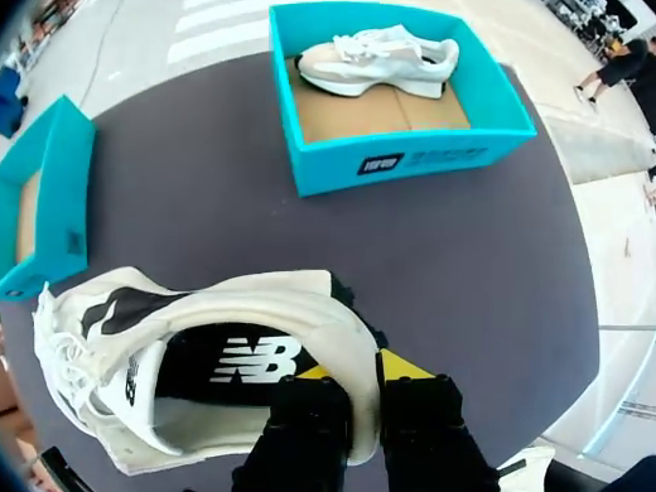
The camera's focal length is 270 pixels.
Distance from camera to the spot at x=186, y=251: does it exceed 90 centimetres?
Nope
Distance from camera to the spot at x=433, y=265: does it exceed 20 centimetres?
Yep
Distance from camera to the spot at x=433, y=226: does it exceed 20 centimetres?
Yep
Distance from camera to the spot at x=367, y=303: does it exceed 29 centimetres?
Yep
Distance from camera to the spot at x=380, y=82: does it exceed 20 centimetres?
Yep
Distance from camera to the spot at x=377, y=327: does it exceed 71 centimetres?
Nope
